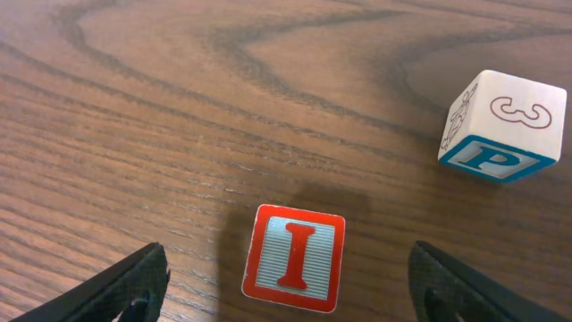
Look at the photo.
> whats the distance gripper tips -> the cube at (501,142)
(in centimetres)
The distance separating the cube at (501,142) from the fingertips is 8.8 centimetres.
